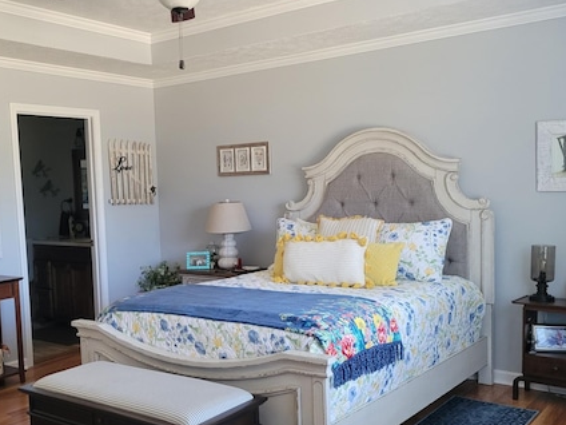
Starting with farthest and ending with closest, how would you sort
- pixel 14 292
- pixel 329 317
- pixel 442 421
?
pixel 14 292 > pixel 442 421 > pixel 329 317

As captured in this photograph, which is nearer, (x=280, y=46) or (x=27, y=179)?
(x=280, y=46)

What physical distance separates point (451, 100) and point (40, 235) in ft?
15.2

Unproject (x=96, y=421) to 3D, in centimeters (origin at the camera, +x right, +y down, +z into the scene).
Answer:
(-80, 90, 267)

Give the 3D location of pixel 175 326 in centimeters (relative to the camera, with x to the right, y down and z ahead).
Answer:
(-54, 57, 316)

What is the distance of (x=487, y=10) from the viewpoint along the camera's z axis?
4.04 metres

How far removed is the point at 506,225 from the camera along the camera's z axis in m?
4.27

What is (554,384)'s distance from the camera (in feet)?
12.6

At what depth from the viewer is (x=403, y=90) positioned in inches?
181

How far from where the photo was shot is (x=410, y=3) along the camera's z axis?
3988 millimetres

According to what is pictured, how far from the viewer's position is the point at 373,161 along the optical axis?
15.3ft

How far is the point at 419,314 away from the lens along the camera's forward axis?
3.47m

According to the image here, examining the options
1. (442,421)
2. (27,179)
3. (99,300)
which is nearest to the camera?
(442,421)

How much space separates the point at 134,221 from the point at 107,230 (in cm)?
33

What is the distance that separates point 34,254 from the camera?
252 inches

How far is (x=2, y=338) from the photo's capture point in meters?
4.62

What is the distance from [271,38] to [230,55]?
507mm

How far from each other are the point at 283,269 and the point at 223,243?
127 centimetres

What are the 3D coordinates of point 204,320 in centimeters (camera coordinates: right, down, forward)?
(-38, 53, 308)

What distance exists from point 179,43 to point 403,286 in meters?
2.55

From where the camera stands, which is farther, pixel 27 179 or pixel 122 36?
pixel 27 179

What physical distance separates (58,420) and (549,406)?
2821mm

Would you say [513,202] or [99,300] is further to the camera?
[99,300]
